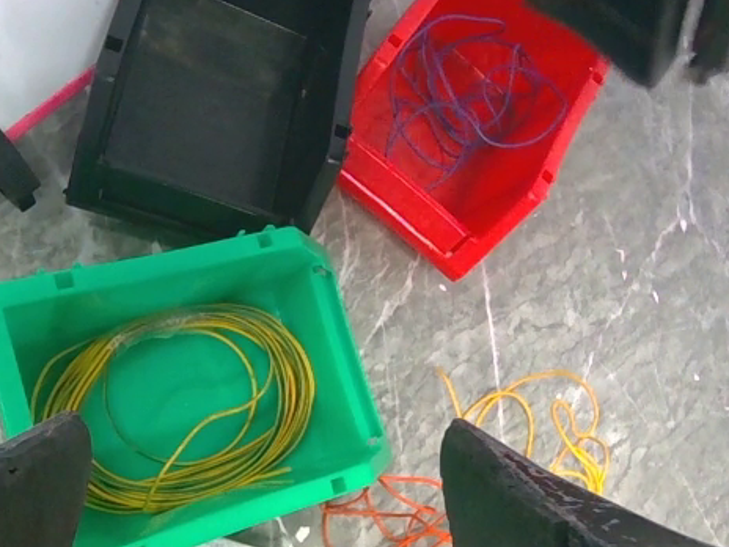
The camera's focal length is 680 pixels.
<question>If this photo were printed across a two-page spread, which page would the neat yellow coil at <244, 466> be on, right or left?</question>
<answer>Left</answer>
<question>Would someone who claims the black bin at <211, 148> lies right of the image centre be mistaken?</question>
<answer>Yes</answer>
<question>Were the photo reflected across its horizontal midline, where would the glossy plastic green bin at <178, 376> end up, left or right?</question>
<answer>Left</answer>
